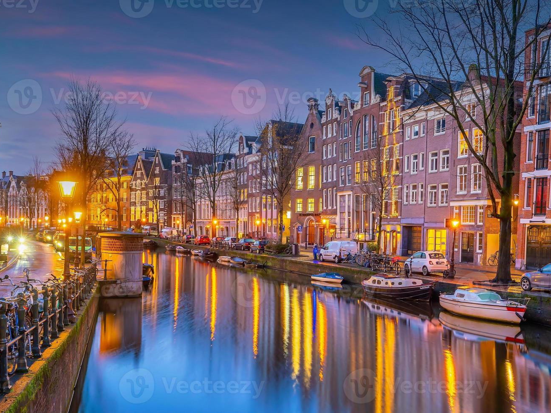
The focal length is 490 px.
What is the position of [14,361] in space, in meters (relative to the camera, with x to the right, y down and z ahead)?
(-4.57, 2.72, 8.53)

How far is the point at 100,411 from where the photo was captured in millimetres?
13320

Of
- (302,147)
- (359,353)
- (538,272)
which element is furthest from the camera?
(302,147)

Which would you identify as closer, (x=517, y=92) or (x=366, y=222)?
(x=517, y=92)

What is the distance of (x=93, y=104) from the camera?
125 feet

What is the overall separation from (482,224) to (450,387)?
2725cm

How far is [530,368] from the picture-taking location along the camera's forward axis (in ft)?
55.2

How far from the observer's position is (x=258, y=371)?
1686 centimetres

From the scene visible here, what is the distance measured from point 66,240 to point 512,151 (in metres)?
22.5

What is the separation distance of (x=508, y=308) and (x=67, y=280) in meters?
18.8

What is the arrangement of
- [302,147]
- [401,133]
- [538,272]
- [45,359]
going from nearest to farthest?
[45,359] → [538,272] → [401,133] → [302,147]

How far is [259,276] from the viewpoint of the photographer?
146 ft

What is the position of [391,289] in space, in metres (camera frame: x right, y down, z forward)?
(7.37, 5.25, 30.75)

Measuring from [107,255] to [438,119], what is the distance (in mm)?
31553

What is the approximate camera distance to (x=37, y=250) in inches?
2030

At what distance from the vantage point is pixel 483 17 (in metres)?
26.4

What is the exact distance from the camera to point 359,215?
5539 centimetres

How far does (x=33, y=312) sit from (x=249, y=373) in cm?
902

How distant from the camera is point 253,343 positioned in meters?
20.7

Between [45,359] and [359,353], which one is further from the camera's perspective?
[359,353]

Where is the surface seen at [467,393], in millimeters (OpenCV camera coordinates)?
(5769, 5622, 14590)

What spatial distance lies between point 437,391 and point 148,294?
22.2 metres

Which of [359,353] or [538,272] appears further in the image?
[538,272]
